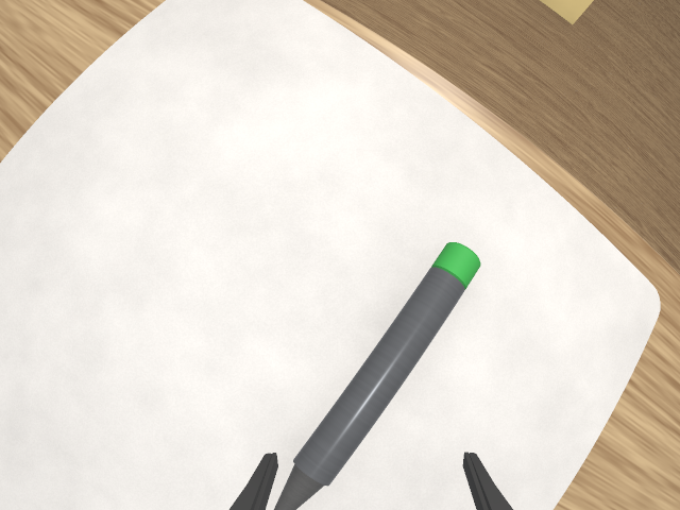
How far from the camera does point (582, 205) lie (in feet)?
0.69

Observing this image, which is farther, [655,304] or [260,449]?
[655,304]

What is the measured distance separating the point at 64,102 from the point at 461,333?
224mm

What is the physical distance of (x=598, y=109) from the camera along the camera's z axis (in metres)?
1.22

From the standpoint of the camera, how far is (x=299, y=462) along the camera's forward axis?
15.7cm

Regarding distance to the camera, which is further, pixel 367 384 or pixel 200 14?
pixel 200 14

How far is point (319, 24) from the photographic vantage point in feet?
0.70

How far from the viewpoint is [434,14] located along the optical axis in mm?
1219

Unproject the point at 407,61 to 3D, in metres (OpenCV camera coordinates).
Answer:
(0.034, -0.101, 0.216)

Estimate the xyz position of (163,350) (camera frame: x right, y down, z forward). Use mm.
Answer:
(-74, 39, 174)

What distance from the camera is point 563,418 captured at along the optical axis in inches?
7.25

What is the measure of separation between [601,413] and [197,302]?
0.20 meters

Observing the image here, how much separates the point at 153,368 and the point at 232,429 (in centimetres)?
4.1

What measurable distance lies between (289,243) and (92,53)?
6.06 inches

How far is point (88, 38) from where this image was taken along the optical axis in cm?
20.2

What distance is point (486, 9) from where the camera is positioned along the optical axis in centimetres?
125.0
